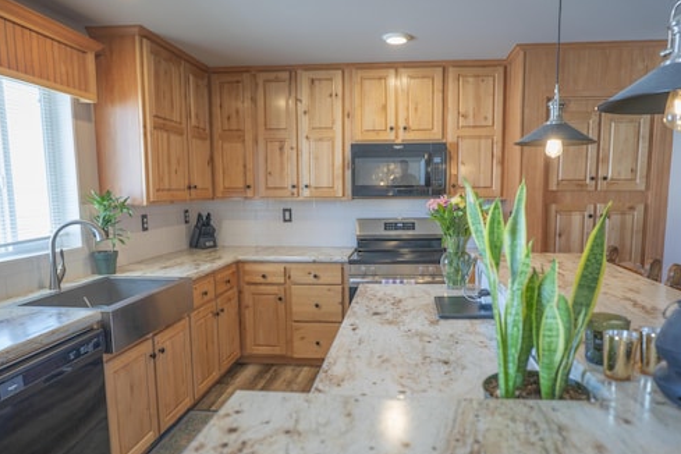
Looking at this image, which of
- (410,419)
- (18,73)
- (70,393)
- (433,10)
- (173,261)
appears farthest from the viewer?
(173,261)

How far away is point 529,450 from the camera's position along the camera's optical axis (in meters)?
0.74

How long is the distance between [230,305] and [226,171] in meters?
1.13

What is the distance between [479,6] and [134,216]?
2583 mm

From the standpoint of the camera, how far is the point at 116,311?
6.67 feet

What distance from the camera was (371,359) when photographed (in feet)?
4.49

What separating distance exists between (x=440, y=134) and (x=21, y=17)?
2676 millimetres

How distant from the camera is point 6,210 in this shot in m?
2.29

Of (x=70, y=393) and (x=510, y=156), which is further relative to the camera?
(x=510, y=156)

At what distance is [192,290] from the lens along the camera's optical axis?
111 inches

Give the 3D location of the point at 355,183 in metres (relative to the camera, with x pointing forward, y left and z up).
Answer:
(3.73, -0.13, 0.35)

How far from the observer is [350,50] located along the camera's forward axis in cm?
338

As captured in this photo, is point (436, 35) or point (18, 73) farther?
point (436, 35)

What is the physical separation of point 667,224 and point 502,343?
9.93 ft

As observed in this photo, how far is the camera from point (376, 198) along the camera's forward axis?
12.5 feet

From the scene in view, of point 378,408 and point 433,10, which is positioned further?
point 433,10

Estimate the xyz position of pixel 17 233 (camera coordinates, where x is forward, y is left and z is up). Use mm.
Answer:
(2356, 1604, -34)

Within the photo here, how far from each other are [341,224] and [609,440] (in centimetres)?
338

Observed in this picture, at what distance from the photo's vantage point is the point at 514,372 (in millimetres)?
987

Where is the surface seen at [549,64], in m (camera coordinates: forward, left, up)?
(3.25, -1.46, 1.12)

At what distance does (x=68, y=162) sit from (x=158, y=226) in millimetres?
967

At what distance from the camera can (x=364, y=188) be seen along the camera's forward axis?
12.2ft

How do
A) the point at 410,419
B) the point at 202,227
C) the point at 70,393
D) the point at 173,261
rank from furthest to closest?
the point at 202,227, the point at 173,261, the point at 70,393, the point at 410,419
